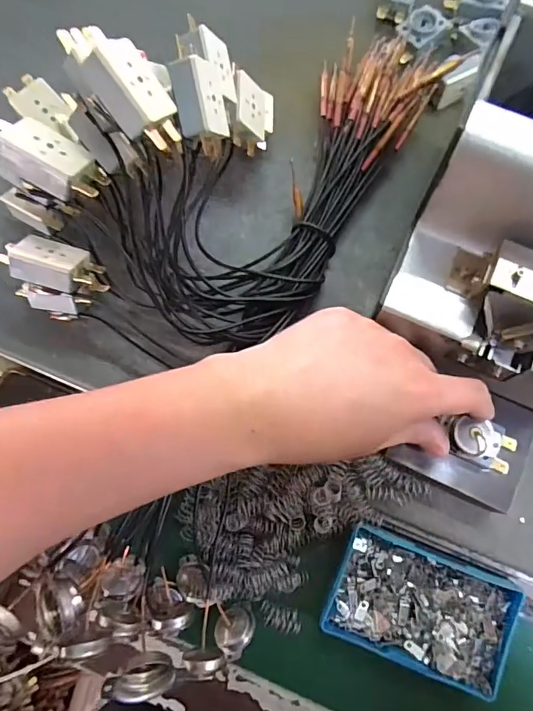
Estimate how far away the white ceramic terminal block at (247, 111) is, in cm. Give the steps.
Endpoints: (247, 74), (247, 154)
Physical size ≈ 5.5 cm
Apparent size = 154 - 74 = 80 px
Focal length ≈ 470 px
Depth = focal length * physical size / apparent size = 470 * 5.5 / 80 = 32.3 cm
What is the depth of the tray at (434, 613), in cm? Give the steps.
Endpoints: (336, 575), (509, 646)
Physical size ≈ 12.3 cm
Apparent size = sqrt((509 - 336)^2 + (646 - 575)^2) = 187 px
Depth = focal length * physical size / apparent size = 470 * 12.3 / 187 = 30.9 cm
